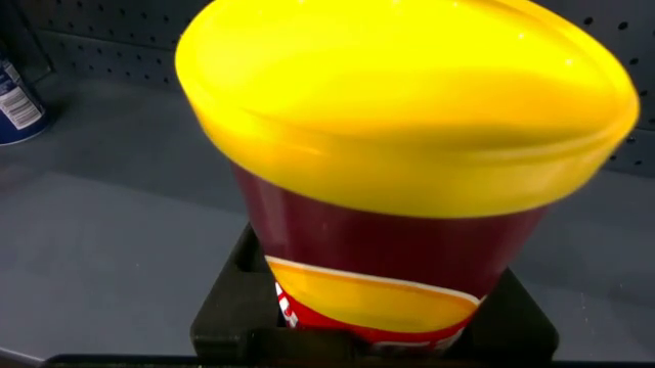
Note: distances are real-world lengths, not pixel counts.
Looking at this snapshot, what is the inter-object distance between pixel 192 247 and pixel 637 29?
0.397m

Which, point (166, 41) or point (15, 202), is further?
point (166, 41)

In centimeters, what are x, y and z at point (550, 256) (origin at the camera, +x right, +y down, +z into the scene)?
(18.3, 5.7, 27.9)

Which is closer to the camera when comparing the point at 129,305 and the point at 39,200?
the point at 129,305

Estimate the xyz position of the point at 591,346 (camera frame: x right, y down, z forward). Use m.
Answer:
(0.177, 0.108, 0.230)

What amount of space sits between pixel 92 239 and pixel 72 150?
0.122 m

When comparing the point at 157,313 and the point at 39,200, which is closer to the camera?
the point at 157,313

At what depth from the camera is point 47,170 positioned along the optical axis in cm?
30.7

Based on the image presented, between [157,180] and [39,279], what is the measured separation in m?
0.112

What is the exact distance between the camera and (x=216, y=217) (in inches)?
11.21

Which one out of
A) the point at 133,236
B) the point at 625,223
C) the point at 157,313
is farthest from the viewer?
the point at 625,223

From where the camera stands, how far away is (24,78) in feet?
1.040

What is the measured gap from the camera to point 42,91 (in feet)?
1.272

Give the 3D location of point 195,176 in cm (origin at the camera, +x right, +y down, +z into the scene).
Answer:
(-12.4, -1.0, 31.7)

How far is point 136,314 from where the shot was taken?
0.221 meters

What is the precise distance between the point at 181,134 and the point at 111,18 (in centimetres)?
16.5

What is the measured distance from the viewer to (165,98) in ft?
1.328

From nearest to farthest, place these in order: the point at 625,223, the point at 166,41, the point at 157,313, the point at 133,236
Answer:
the point at 157,313
the point at 133,236
the point at 625,223
the point at 166,41

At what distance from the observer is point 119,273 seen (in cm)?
24.1

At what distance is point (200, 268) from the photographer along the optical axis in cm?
24.9

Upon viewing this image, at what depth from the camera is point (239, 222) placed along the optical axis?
0.926ft

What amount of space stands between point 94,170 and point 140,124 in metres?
0.076

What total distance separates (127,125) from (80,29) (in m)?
0.144
